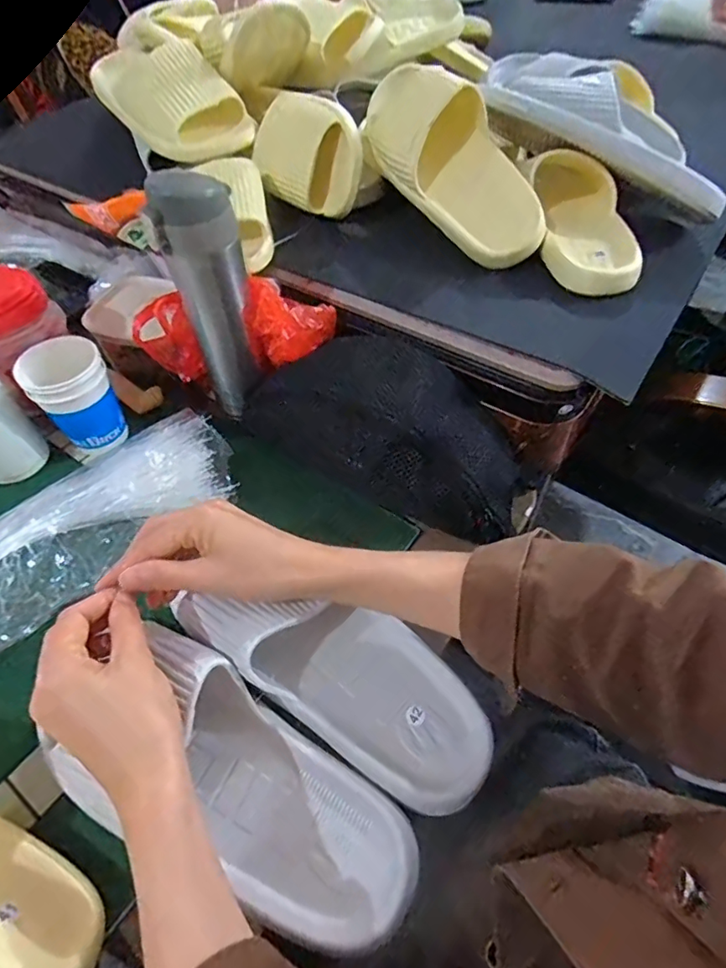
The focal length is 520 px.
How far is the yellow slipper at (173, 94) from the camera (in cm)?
60.0
